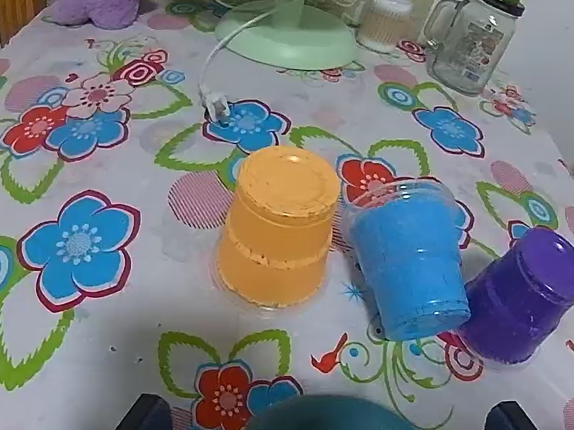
1. If the blue cup located at (404,225) and the purple cup located at (518,299) were swept leftward together in the camera's view, which of the blue cup located at (404,225) or the purple cup located at (518,299) would be at the back, liable to be bumped from behind?
the purple cup
2. If a person has spotted the blue cup located at (404,225), is looking rightward in the picture the right advice for finding the purple cup located at (518,299)?
yes
3. If this photo were cut into a left photo and a right photo, which one, left or right, would the flowered cloth located at (30,283) mostly be missing from?
right
